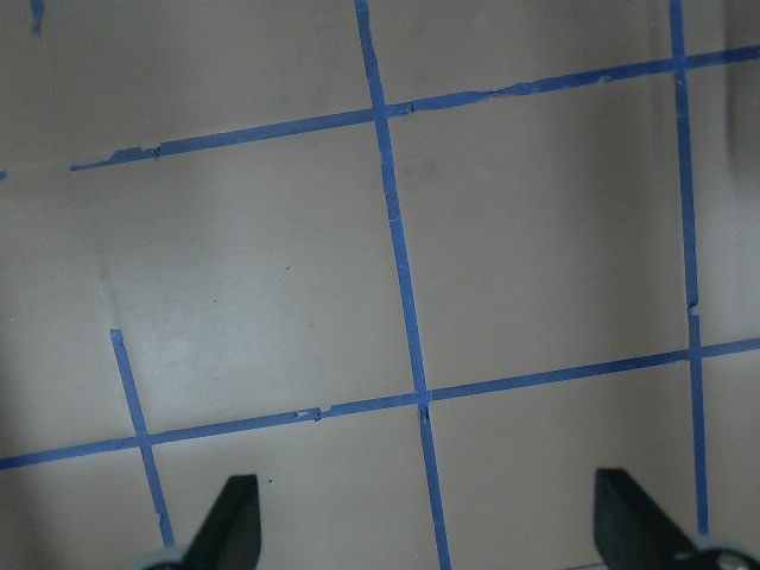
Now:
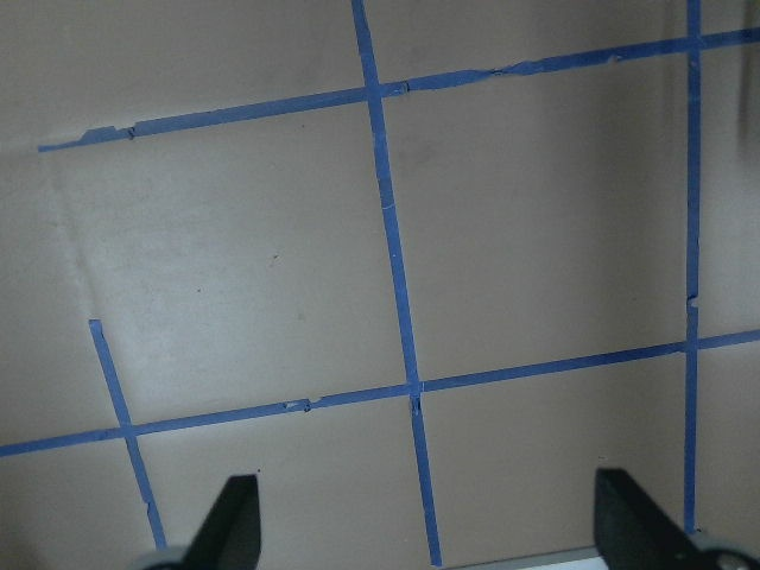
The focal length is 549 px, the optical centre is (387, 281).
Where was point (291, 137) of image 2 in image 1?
[303, 155]
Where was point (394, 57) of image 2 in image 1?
[399, 81]
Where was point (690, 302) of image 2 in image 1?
[691, 310]
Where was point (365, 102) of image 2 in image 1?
[372, 122]
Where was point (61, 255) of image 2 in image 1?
[86, 268]
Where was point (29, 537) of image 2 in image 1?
[43, 549]
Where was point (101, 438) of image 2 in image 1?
[118, 448]
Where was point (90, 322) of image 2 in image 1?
[112, 332]
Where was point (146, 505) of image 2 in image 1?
[159, 516]
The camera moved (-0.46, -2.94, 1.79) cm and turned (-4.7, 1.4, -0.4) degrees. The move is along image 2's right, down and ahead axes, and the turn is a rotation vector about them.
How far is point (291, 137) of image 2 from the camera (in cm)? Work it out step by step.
In image 1: (303, 155)
Lens distortion: small
Without the rotation = (303, 155) rotated by (4.7, -1.4, 0.4) degrees = (288, 105)
Shift in y = 105 - 137 = -32 px
Pixels from centre = 105 - 281 = -176 px
Depth = (focal length · move down - pixels from centre · move ahead) / shift = (549 · (-2.94) - (-176) · 1.79) / (-32) = (-1614.06 - (-315.04)) / (-32) = -1299.02 / (-32) = 40.6 cm
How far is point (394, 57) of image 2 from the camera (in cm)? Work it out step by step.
In image 1: (399, 81)
Lens distortion: small
Without the rotation = (399, 81) rotated by (4.7, -1.4, 0.4) degrees = (387, 28)
Shift in y = 28 - 57 = -29 px
Pixels from centre = 28 - 281 = -253 px
Depth = (focal length · move down - pixels from centre · move ahead) / shift = (549 · (-2.94) - (-253) · 1.79) / (-29) = (-1614.06 - (-452.87)) / (-29) = -1161.19 / (-29) = 40.0 cm
